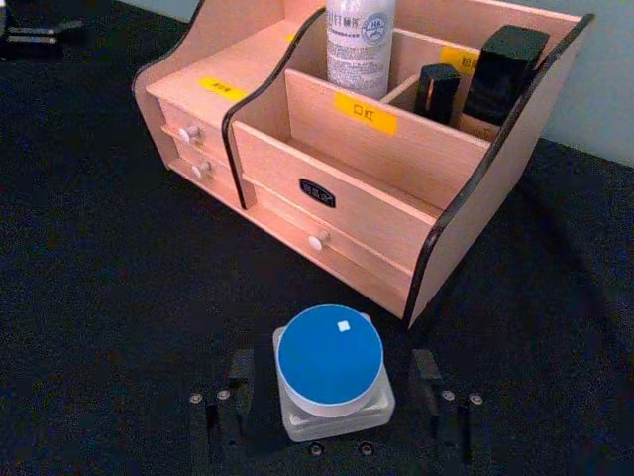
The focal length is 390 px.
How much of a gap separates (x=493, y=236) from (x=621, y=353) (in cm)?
11.1

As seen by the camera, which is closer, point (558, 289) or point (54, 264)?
point (558, 289)

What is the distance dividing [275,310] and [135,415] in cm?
10.8

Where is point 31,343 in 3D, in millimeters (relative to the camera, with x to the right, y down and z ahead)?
(-199, 74, 271)

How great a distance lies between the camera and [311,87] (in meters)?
0.279

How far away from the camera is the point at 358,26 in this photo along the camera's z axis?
0.239 m

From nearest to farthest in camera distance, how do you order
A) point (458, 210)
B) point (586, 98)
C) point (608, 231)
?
point (458, 210), point (608, 231), point (586, 98)

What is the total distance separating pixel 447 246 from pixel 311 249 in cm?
11.0

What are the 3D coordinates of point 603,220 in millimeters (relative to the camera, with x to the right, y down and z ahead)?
(233, -14, 312)

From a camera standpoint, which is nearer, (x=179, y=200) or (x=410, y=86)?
(x=410, y=86)

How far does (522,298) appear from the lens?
27.1 centimetres

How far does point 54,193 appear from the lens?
370 mm

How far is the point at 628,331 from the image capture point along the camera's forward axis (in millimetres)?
252

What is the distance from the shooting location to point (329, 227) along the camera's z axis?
0.269m

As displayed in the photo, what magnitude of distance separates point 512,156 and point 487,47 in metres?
0.078

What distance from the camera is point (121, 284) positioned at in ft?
0.981

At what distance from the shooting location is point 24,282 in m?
0.305

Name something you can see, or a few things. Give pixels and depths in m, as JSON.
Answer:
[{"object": "watermelon frost", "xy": [329, 370], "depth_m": 0.189}, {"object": "facial cleanser", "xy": [359, 42], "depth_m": 0.246}, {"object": "tiered storage box", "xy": [357, 164], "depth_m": 0.298}]
